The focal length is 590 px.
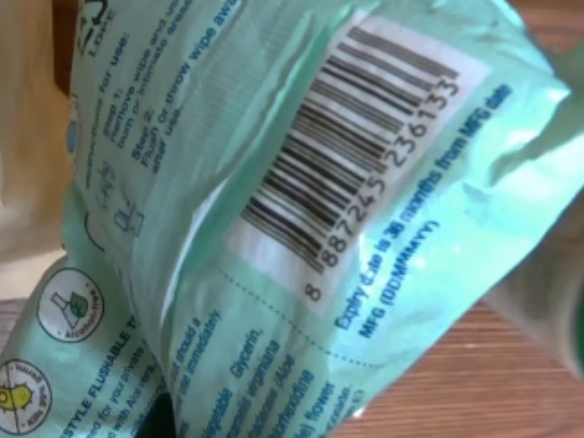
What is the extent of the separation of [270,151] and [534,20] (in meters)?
0.168

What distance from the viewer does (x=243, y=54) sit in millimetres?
67

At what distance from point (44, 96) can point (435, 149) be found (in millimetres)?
131

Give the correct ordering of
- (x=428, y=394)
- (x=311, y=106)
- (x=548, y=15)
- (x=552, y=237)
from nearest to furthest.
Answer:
(x=311, y=106) < (x=552, y=237) < (x=548, y=15) < (x=428, y=394)

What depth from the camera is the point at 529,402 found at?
0.888ft

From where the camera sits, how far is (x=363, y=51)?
0.206 feet

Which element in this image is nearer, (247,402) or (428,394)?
(247,402)

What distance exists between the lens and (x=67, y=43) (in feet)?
0.504

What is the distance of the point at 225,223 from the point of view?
65 millimetres

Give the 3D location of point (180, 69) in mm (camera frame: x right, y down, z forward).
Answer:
(-14, -18, 70)

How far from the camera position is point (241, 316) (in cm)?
6.3

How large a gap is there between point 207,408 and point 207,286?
0.014 m

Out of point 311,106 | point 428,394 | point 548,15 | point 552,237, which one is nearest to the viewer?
point 311,106

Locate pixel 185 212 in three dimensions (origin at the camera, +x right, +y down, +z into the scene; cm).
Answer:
(-1.3, -0.1, 6.8)

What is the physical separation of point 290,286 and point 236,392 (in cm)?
1.4

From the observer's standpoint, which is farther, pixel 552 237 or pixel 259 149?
pixel 552 237

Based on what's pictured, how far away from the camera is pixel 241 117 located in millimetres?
66

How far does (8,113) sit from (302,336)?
0.425ft

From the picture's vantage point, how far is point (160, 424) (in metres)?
0.079

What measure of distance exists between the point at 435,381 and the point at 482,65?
8.15 inches

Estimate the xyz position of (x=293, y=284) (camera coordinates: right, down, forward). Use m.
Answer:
(0.000, 0.007, 0.061)

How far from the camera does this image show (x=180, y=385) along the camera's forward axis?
6.7cm
